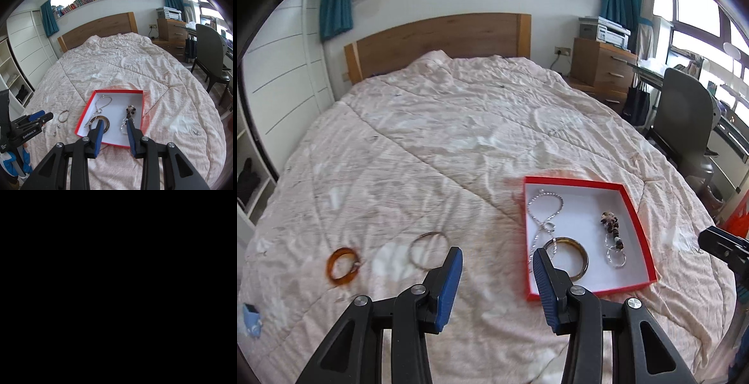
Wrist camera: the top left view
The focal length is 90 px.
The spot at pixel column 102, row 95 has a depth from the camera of 38.9 centimetres.
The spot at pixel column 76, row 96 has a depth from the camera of 43.9 centimetres.
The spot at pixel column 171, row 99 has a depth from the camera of 28.4 centimetres.
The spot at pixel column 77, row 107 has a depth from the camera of 37.8 centimetres.
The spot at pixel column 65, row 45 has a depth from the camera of 142.3 centimetres.
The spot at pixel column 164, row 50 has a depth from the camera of 54.1 centimetres.
